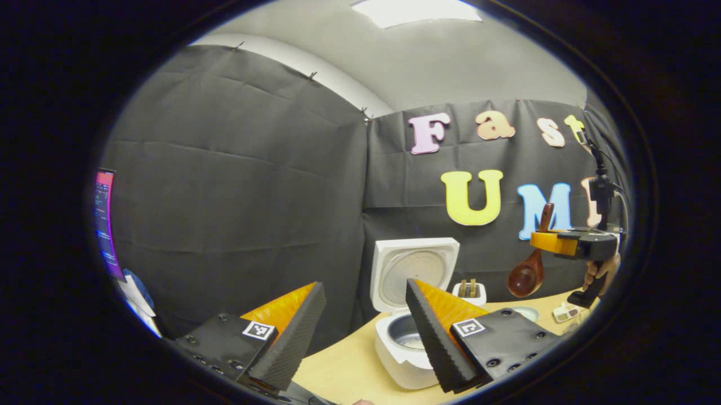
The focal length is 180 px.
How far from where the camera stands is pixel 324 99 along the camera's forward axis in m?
1.010

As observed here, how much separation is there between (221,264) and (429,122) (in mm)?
1493

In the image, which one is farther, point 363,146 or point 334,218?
point 363,146

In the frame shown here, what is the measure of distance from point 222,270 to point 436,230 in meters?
1.060

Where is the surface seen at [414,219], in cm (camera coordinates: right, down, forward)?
(31.2, 9.8, 102.6)

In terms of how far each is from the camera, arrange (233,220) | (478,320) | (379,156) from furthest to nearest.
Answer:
(379,156), (233,220), (478,320)

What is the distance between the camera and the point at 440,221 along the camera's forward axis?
3.059 ft

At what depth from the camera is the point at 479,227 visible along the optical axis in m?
0.792

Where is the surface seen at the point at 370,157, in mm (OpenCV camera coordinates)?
(64, -406, 1334)

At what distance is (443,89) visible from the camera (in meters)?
2.021

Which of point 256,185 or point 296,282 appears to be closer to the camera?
point 256,185

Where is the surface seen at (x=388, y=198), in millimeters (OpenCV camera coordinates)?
(173, -46, 1165)

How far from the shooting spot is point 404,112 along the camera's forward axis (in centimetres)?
124.3

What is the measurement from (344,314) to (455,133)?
1.532 m

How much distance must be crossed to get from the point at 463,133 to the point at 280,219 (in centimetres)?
118.3

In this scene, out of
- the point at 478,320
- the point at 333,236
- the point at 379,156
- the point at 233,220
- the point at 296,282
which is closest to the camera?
the point at 478,320

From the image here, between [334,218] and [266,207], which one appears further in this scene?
[334,218]

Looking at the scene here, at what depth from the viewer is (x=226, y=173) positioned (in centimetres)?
54.3

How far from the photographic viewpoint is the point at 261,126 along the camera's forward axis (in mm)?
664

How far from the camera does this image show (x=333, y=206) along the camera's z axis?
1029 mm

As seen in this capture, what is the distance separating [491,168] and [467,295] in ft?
2.472

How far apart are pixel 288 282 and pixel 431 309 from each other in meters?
0.832

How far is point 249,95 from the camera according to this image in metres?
0.580
